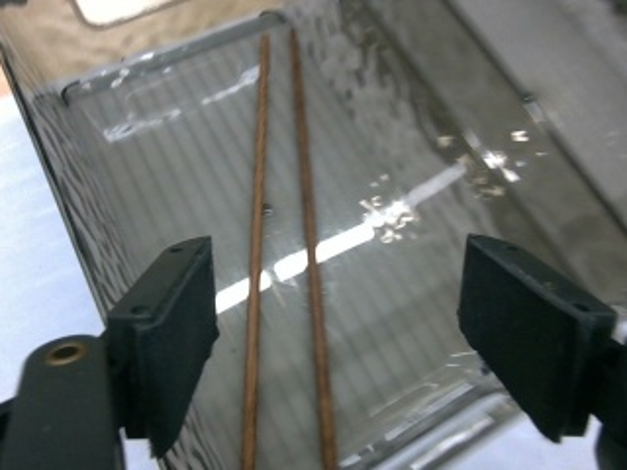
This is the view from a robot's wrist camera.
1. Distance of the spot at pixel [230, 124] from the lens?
The z-distance from the camera to the spot at pixel [230, 124] is 9.8in.
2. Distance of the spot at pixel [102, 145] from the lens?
The z-distance from the camera to the spot at pixel [102, 145] is 9.4in.
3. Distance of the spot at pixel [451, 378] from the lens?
The z-distance from the camera to the spot at pixel [451, 378] is 8.3in.
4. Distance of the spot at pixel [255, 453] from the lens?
The z-distance from the camera to the spot at pixel [255, 453] is 7.5in.
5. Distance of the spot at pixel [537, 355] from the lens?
The z-distance from the camera to the spot at pixel [537, 355] is 3.0in.
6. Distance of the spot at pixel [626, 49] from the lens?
The z-distance from the camera to the spot at pixel [626, 49] is 11.0in.
